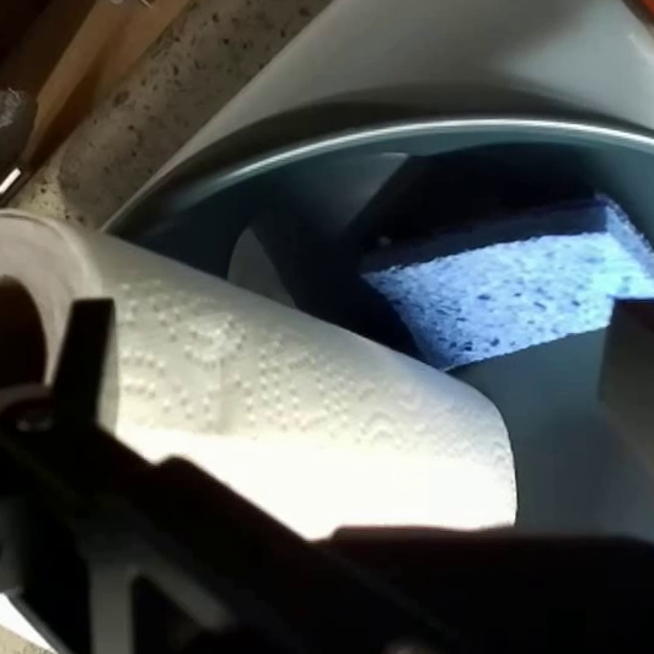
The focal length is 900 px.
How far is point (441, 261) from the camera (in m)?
0.36
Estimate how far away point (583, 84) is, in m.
0.35
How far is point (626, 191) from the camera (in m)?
0.33
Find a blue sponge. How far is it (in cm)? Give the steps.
Position in the image: (502, 285)
Opposite edges: (397, 313), (651, 247)
Span in the image = √((651 − 397)² + (313 − 247)²) = 262 px
Real span ≈ 10.3 cm
Distance from the camera = focal length × real span ÷ span in the image = 900 × 10.3 ÷ 262 = 35.4 cm
